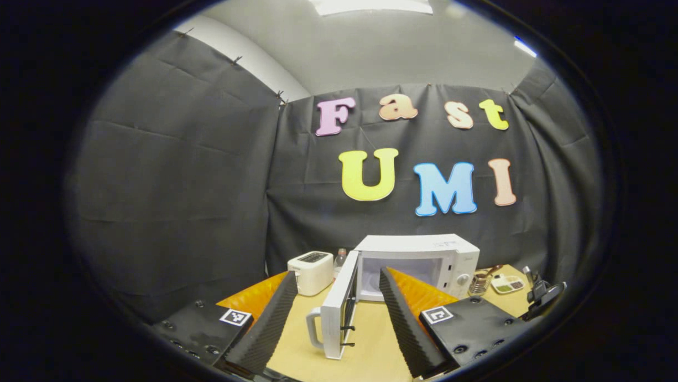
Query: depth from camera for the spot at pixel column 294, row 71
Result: 209.7 centimetres
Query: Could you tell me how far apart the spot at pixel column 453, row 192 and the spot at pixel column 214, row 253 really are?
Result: 133.2 centimetres
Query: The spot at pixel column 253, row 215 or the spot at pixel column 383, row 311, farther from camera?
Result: the spot at pixel column 253, row 215
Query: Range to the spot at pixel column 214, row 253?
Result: 69.5 centimetres
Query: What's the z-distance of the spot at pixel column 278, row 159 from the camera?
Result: 118.0 centimetres
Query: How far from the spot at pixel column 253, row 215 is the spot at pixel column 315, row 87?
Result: 260.9 centimetres
